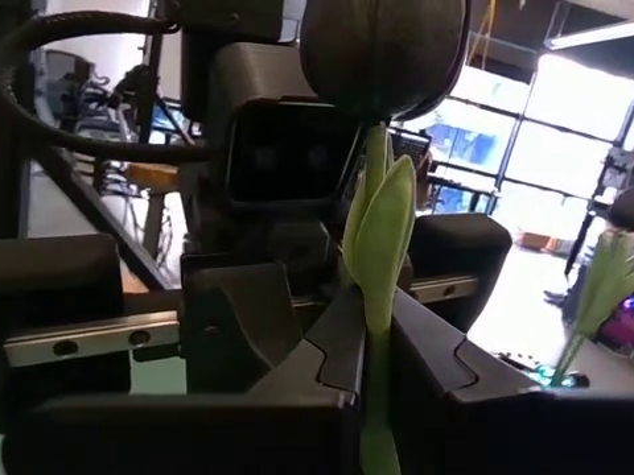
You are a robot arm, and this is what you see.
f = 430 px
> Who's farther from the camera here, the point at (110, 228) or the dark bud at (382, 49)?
the point at (110, 228)
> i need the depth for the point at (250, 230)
153 millimeters
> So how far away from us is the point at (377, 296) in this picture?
89 millimeters
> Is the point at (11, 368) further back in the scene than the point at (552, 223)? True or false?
false
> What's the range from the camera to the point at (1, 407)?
127 millimeters
